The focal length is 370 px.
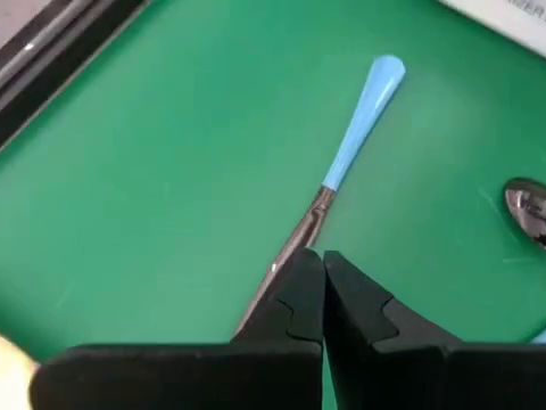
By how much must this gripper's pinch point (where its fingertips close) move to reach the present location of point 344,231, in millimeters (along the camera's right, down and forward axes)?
(26, -5, 100)

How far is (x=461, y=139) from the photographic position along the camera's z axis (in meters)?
0.217

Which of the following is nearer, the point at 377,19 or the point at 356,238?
the point at 356,238

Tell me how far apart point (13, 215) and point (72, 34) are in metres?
0.127

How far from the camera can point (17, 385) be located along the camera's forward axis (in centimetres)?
17.5

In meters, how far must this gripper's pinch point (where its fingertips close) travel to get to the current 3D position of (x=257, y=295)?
0.102

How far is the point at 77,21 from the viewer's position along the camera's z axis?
256 millimetres

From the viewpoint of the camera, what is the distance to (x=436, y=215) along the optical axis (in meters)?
0.206

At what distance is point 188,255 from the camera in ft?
0.703

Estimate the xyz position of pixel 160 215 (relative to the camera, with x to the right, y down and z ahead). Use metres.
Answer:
(-0.067, 0.006, 0.222)

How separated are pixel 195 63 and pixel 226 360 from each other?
246 millimetres

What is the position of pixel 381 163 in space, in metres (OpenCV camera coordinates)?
(0.065, -0.025, 0.218)

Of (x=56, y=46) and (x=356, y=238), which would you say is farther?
(x=56, y=46)

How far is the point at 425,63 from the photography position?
233 mm

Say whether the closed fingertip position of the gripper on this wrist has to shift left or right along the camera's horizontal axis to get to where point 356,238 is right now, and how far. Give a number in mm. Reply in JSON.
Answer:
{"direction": "right", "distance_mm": 33}

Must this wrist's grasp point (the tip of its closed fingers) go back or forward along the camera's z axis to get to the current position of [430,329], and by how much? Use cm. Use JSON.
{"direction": "back", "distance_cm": 4.7}

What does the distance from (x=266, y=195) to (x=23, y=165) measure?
0.159 metres

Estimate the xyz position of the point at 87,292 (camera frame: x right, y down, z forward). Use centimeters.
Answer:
(-10.7, 5.0, 21.5)

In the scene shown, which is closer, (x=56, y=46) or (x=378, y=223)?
(x=378, y=223)

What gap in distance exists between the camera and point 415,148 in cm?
21.8

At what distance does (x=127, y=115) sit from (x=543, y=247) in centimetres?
25.9

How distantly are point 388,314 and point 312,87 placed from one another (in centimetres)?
19.5

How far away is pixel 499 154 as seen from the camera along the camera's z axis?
21.2 cm

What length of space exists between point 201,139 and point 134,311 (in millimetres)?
109

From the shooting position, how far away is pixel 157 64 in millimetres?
252
